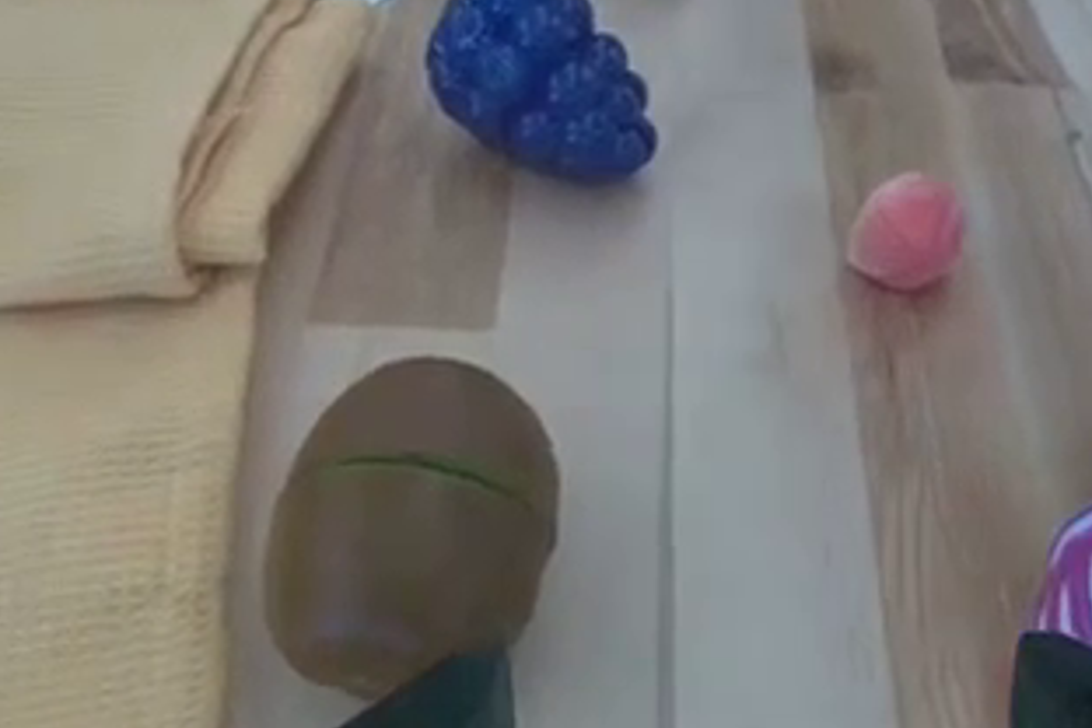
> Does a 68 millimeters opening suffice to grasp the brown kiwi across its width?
yes
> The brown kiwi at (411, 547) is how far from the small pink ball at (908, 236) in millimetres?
154 millimeters
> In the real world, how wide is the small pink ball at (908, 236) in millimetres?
26 millimeters
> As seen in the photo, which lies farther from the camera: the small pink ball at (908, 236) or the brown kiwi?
the small pink ball
